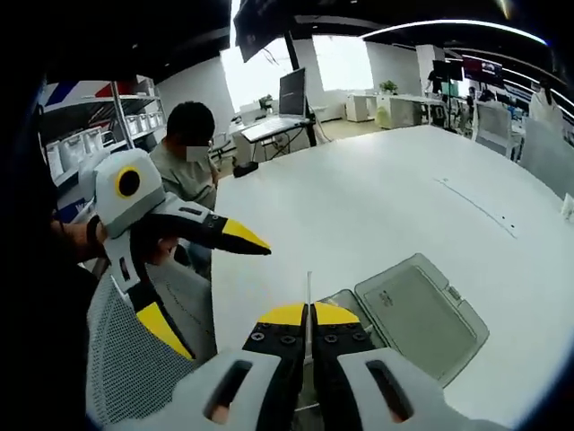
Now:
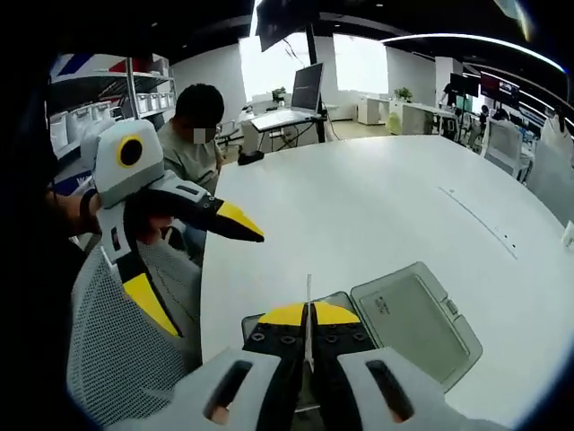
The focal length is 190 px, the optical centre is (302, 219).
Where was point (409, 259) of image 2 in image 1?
[407, 251]
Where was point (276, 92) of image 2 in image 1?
[263, 100]
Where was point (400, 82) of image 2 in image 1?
[384, 75]
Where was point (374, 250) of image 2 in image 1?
[374, 246]
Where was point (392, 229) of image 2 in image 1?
[389, 224]
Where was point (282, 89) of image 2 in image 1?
[269, 96]
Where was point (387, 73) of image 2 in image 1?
[370, 68]
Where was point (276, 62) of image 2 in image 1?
[259, 70]
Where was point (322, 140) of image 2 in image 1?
[313, 144]
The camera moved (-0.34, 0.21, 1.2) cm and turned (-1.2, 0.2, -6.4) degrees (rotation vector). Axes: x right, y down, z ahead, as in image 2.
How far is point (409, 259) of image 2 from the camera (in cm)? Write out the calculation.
Same point in image 1: (407, 251)
Lens distortion: too large to triangulate
Depth by eye: about 26.1 cm
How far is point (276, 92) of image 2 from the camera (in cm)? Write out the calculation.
Same point in image 1: (263, 100)
Lens distortion: too large to triangulate
Depth by eye: about 237.3 cm
